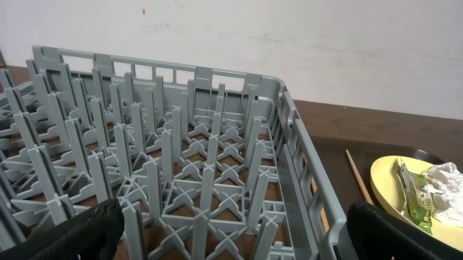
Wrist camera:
[request] Which side edge, right or left, could the wooden chopstick at x=364, y=191 reach only after the longer sideways trip?
[reply] left
[request] If someone looks at this photo as it is, which side, right or left, should they search for the plate at x=386, y=186?
[reply] right
